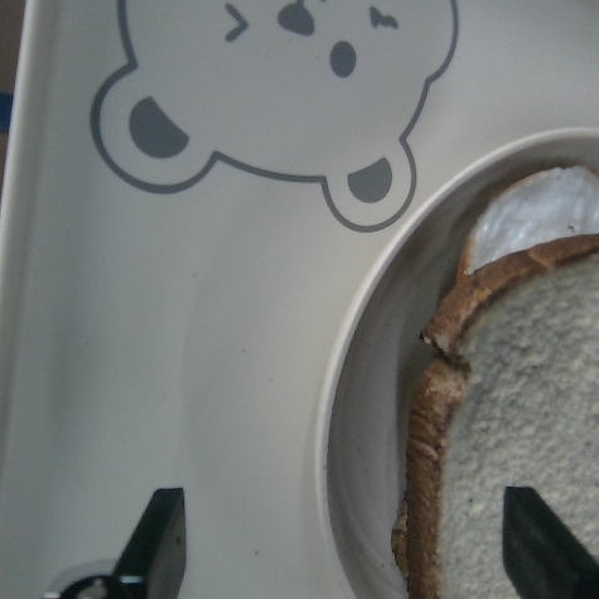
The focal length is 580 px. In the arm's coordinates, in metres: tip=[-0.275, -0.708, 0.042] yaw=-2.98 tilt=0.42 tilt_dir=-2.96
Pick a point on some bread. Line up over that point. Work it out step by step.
Bread: at (556, 390)
Spot straight below the gripper: (288, 462)
Error right in the image ≈ 0.072 m
Error up in the image ≈ 0.025 m
Image right, in the arm's axes = (cos(yaw), sin(yaw)) = (cos(-2.98), sin(-2.98)) = (-0.987, -0.161)
Image up, in the arm's axes = (-sin(yaw), cos(yaw)) = (0.161, -0.987)
Move = error right · image right + error up · image up = 0.072 · (-0.987, -0.161) + 0.025 · (0.161, -0.987) = (-0.067, -0.036) m
Goal = tip + move = (-0.275, -0.708) + (-0.067, -0.036) = (-0.342, -0.744) m
Distance to move = √((-0.067)² + (-0.036)²) = 0.076 m
Lined up already (within 0.02 m)? 0.076 ≥ 0.02, so no
